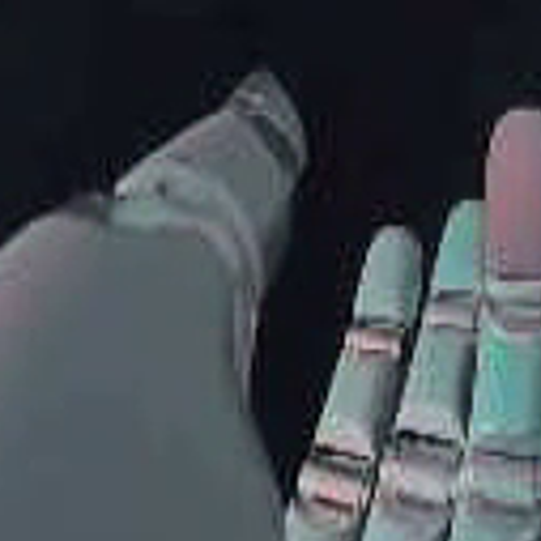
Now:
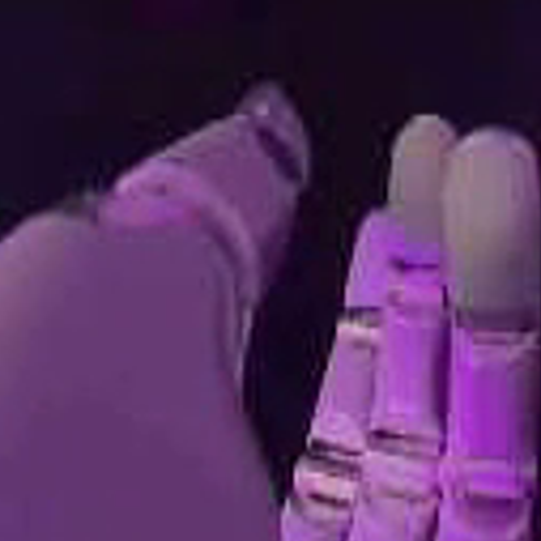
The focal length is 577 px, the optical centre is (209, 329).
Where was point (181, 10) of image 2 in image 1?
out of view
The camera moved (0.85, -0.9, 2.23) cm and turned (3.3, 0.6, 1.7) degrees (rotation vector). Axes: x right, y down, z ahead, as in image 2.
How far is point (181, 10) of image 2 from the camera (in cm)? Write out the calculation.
Match in image 1: out of view, so can't triangulate
Depth ~ 86.4 cm
